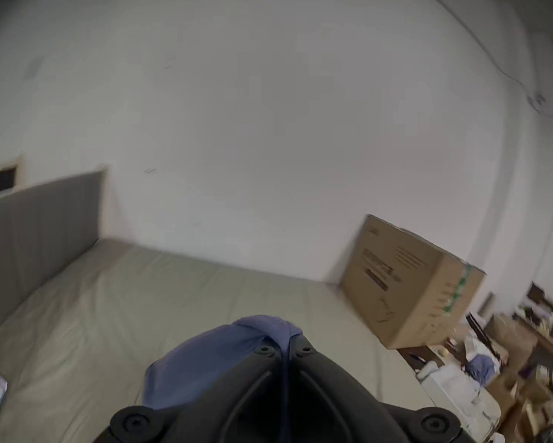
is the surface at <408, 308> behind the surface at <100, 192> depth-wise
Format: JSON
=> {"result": false}
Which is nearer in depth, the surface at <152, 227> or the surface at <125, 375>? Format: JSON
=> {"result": "surface at <125, 375>"}
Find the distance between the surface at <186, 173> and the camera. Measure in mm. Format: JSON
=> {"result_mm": 1012}
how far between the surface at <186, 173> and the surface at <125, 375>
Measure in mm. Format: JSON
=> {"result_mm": 906}
